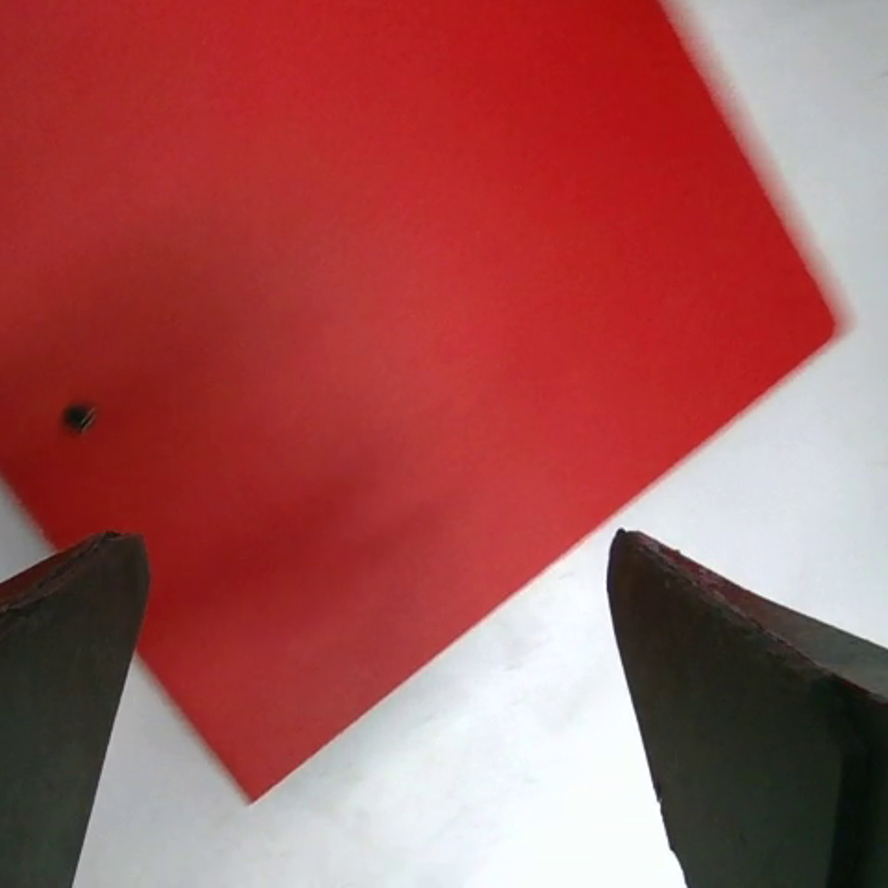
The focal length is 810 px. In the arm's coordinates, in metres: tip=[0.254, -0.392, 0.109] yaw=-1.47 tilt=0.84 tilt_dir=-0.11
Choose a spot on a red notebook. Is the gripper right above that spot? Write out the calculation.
Red notebook: at (367, 239)
Where the gripper would land: (312, 499)
Gap right in the image ~ 0.014 m
Gap up in the image ~ 0.072 m
Image right, in the arm's axes = (cos(yaw), sin(yaw)) = (cos(-1.47), sin(-1.47)) = (0.101, -0.995)
Image up, in the arm's axes = (-sin(yaw), cos(yaw)) = (0.995, 0.101)
Move = gap right * image right + gap up * image up = 0.014 * (0.101, -0.995) + 0.072 * (0.995, 0.101) = (0.073, -0.007) m
Target = tip + move = (0.254, -0.392) + (0.073, -0.007) = (0.327, -0.399) m
Length of the move = sqrt(0.073**2 + (-0.007)**2) = 0.073 m
Lined up (within 0.02 m)? 0.073 >= 0.02, so no
